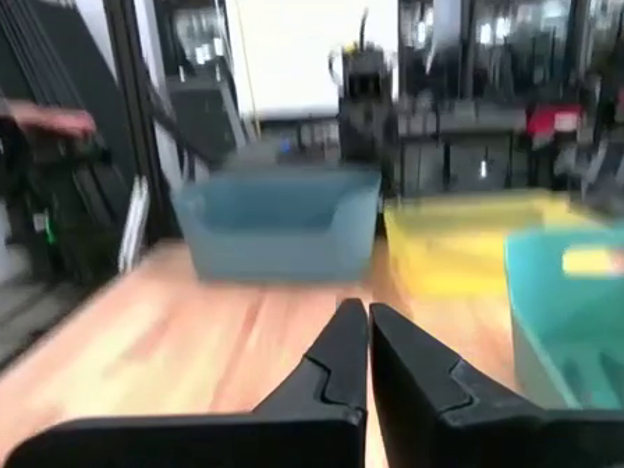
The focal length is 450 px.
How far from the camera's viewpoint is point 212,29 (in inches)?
134.84

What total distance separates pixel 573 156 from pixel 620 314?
10.999ft

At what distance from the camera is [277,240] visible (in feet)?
1.852

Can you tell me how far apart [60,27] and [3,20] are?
1.049ft

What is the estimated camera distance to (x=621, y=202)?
129.96 inches

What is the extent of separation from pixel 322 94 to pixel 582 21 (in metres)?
1.999

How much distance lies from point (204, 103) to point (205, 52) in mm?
1559

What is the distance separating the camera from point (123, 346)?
1.586 feet

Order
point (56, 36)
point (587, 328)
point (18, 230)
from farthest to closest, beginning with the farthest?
1. point (56, 36)
2. point (18, 230)
3. point (587, 328)

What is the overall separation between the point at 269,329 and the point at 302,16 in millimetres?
2905

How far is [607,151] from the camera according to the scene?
121.93 inches

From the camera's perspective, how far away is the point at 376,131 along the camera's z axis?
541 millimetres

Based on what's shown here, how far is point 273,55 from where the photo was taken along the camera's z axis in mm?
3064

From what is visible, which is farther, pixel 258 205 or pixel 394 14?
pixel 394 14

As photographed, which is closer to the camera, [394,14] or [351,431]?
[351,431]

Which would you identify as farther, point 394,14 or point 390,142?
point 394,14

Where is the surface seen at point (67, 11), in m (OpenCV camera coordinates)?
(-1.524, -1.386, 2.888)

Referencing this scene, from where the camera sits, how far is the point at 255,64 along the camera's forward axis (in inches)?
122.06

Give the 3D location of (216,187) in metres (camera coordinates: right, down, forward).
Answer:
(-0.153, -0.075, 0.737)

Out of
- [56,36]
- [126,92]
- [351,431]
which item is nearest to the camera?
[351,431]

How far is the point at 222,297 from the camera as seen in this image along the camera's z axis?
1.913ft

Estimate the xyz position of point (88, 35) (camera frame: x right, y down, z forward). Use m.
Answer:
(-1.452, -1.290, 3.004)

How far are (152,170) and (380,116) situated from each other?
40.6 centimetres
